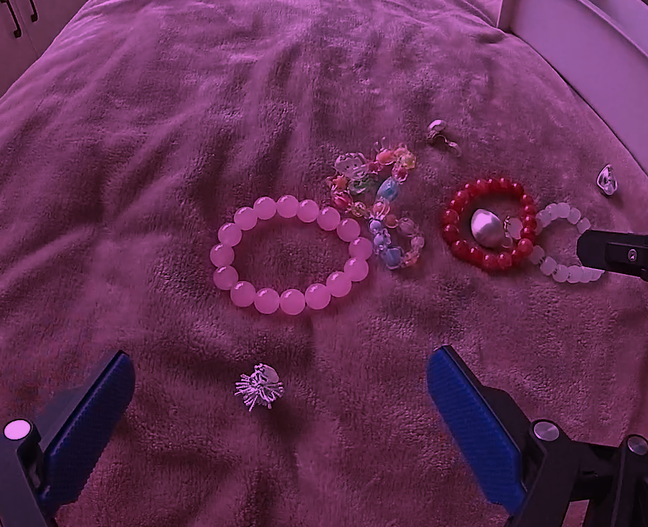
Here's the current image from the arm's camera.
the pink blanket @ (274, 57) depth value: 24.9cm.
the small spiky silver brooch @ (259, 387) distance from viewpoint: 15.6cm.
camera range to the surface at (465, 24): 31.4cm.
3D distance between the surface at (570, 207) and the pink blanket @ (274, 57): 24.0cm.
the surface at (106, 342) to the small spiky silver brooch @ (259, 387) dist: 7.3cm.
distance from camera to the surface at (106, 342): 15.0cm.
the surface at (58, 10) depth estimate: 68.1cm.
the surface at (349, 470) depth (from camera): 14.7cm.
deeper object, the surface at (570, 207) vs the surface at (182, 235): The surface at (570, 207).
